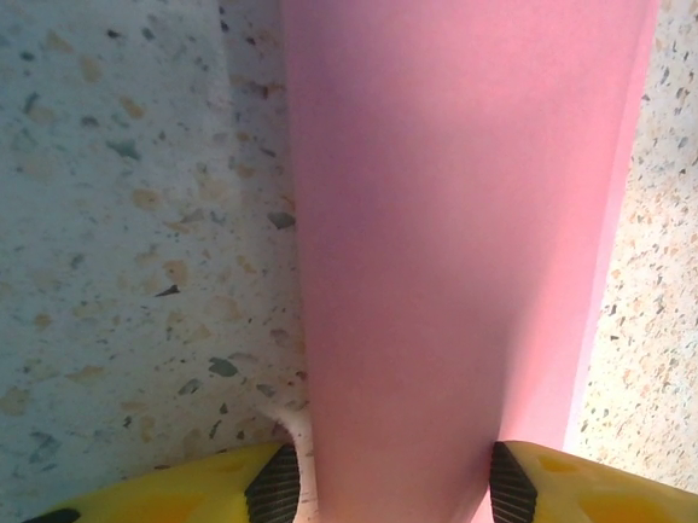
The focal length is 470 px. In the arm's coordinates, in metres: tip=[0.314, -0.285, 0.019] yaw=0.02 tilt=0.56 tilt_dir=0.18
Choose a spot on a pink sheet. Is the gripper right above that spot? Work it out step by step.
Pink sheet: at (463, 127)
Going straight down, the gripper lands at: (390, 462)
Error right in the image: about 0.010 m
Error up in the image: about 0.062 m
Image right, in the arm's axes = (cos(yaw), sin(yaw)) = (cos(0.02), sin(0.02)) = (1.000, 0.020)
Image up, in the arm's axes = (-sin(yaw), cos(yaw)) = (-0.020, 1.000)
Move = error right * image right + error up * image up = 0.010 * (1.000, 0.020) + 0.062 * (-0.020, 1.000) = (0.009, 0.062) m
Goal = tip + move = (0.314, -0.285) + (0.009, 0.062) = (0.323, -0.223) m
Length of the move = sqrt(0.009^2 + 0.062^2) = 0.063 m
Lined up (within 0.02 m)? 0.063 >= 0.02, so no
